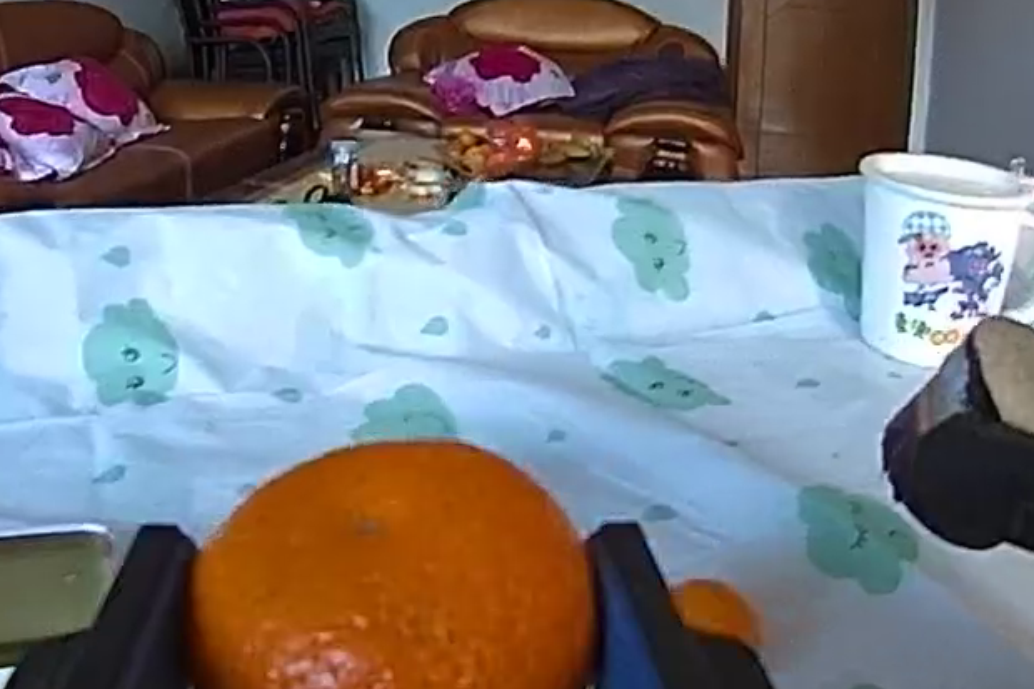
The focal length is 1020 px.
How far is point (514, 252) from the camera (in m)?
0.525
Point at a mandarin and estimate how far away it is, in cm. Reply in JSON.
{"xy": [394, 608], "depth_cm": 9.7}
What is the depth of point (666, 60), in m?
3.772
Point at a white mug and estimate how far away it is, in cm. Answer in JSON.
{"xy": [939, 224], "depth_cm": 45.5}
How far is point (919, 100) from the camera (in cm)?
407.6
